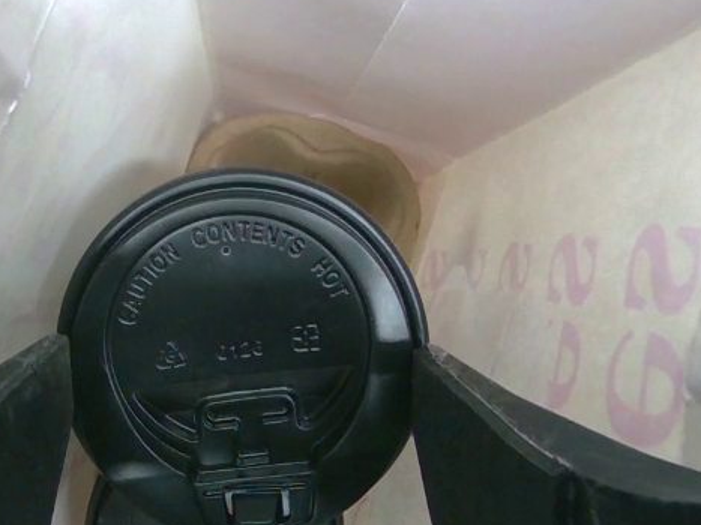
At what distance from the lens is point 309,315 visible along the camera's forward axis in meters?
0.140

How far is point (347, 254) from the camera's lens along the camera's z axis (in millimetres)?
140

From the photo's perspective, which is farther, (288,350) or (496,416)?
(288,350)

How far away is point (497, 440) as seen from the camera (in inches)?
3.86

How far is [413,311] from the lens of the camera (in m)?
0.144

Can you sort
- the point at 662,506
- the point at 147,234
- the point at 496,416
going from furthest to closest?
1. the point at 147,234
2. the point at 496,416
3. the point at 662,506

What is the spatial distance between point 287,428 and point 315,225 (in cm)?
4.4

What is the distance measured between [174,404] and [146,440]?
1.0 cm

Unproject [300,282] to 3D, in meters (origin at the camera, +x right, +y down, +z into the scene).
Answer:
(-0.011, 0.004, 0.139)

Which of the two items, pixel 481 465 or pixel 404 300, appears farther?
pixel 404 300

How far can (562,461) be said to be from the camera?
8.2 centimetres

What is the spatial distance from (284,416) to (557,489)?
0.234 feet

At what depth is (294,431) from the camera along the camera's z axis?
0.140 metres

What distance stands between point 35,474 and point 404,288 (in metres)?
0.083

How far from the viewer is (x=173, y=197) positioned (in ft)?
0.442

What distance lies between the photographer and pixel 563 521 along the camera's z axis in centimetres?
7.8

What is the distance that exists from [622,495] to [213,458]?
0.092 metres

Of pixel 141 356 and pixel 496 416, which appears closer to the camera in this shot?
pixel 496 416

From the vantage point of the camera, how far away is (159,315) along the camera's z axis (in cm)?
13.5

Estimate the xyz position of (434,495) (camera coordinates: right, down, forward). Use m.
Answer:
(0.016, 0.046, 0.129)

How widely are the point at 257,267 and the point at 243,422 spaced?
0.111ft

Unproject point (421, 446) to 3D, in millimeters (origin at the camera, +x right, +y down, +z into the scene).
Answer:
(14, 39, 139)

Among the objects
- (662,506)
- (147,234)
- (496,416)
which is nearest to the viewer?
(662,506)
